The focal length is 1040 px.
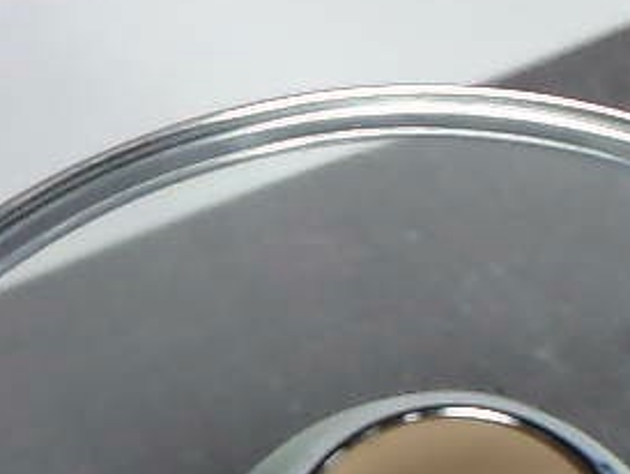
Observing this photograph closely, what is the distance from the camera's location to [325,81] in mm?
763

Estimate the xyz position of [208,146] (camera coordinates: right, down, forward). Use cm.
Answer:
(-1.8, -1.5, 18.5)

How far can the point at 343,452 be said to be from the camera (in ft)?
0.365

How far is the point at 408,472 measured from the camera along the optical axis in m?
0.108

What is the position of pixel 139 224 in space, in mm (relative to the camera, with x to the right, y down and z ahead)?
(-130, -8, 808)

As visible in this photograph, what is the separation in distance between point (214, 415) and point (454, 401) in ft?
1.786

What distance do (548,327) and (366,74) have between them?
0.241m

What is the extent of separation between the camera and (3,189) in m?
0.719

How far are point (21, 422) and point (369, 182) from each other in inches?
11.84

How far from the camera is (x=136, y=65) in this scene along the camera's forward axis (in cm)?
70.7

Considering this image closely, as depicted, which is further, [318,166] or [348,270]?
[318,166]

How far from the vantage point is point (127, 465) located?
627mm

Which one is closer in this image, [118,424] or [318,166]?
[118,424]

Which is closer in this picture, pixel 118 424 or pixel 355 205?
pixel 118 424

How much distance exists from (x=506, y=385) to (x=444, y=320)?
0.070m

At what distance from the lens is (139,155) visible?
0.181m

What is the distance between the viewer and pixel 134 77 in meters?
0.710

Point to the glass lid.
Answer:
[274, 314]
